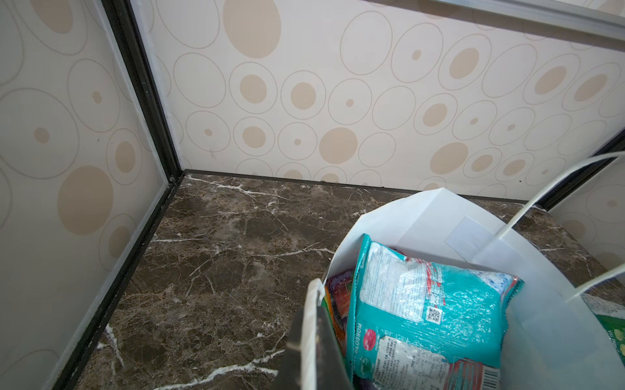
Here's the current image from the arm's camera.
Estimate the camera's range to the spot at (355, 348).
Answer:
Approx. 21.3 cm
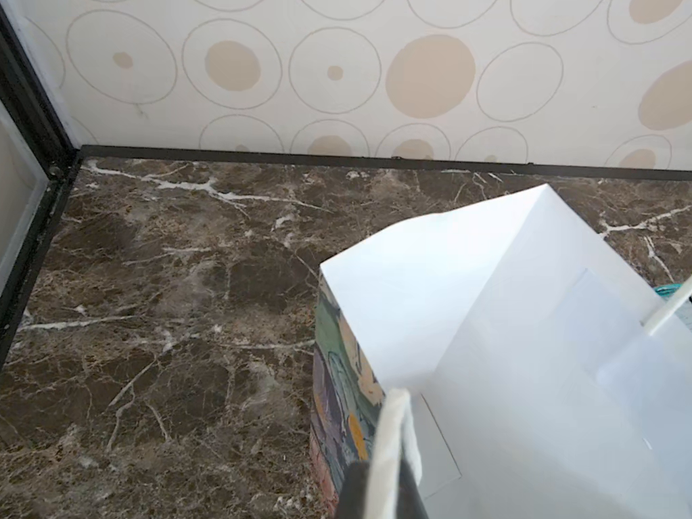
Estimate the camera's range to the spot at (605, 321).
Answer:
Approx. 17.9 cm
